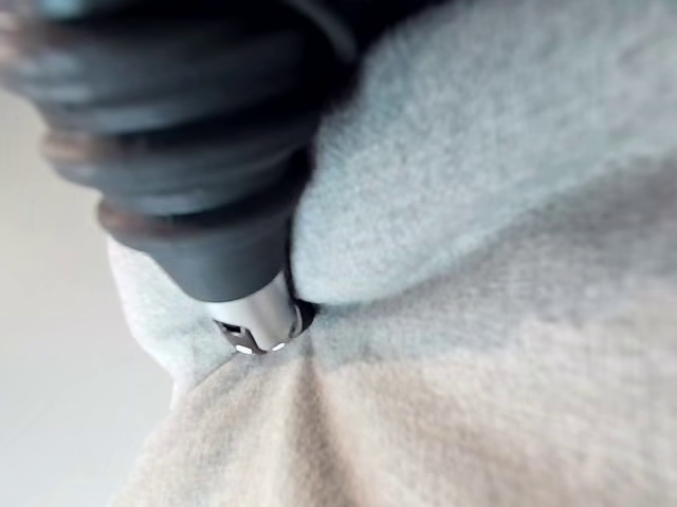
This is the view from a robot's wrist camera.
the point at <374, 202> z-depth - 6.5 centimetres.
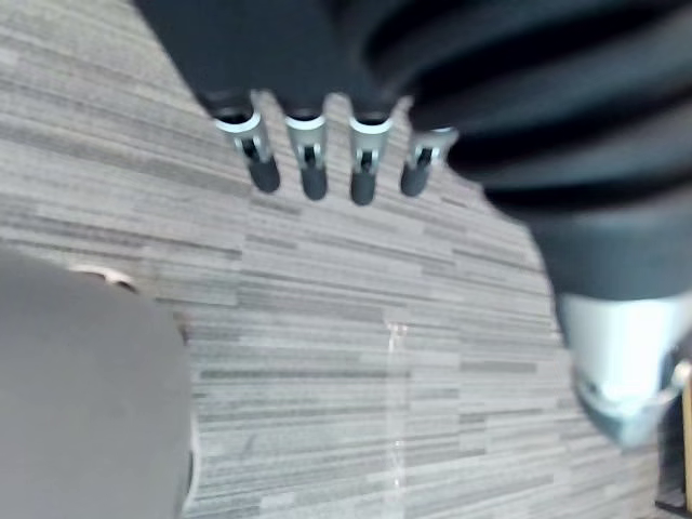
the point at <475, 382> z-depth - 81.4 centimetres.
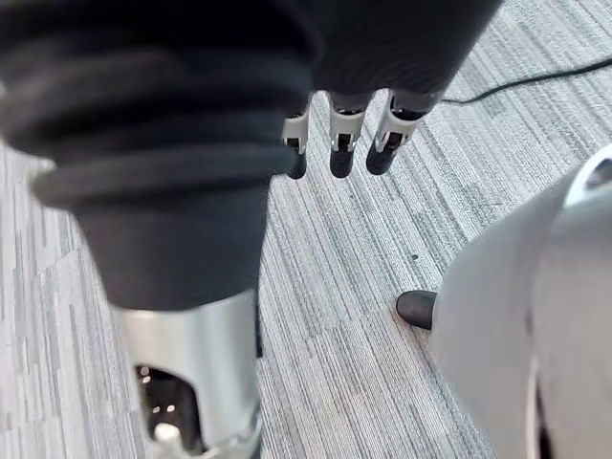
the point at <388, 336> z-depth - 55.5 centimetres.
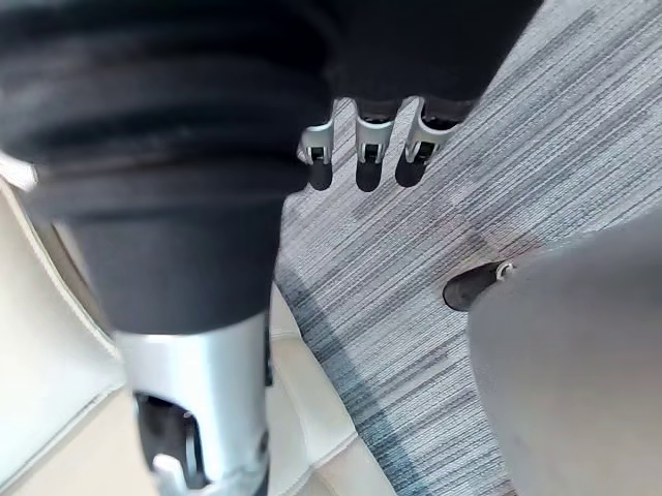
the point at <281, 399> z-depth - 41.6 centimetres.
